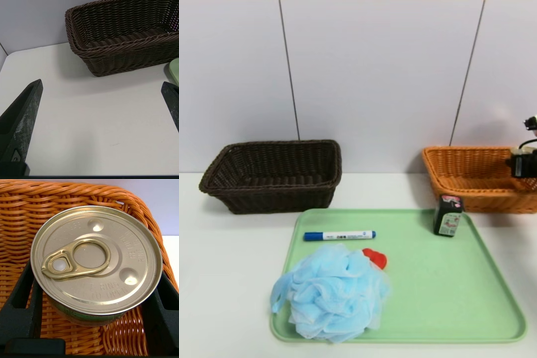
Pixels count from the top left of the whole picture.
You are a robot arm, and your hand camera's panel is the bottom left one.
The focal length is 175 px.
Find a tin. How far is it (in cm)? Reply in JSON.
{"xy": [88, 258], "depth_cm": 9.7}
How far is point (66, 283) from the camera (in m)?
0.090
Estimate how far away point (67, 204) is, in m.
0.153
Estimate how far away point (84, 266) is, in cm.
9.5
